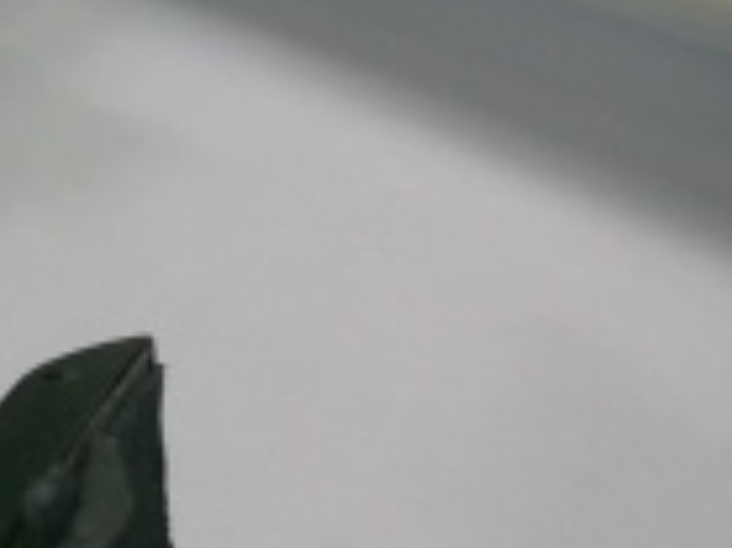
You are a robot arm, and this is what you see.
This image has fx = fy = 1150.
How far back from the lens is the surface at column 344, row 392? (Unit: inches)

Around 9.6 inches

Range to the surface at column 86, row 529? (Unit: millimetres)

Around 81 millimetres

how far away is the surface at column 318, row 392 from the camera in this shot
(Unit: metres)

Around 0.245 metres

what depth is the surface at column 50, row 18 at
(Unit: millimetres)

Around 392 millimetres

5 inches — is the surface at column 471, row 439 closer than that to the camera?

No

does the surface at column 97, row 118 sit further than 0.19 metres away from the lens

Yes

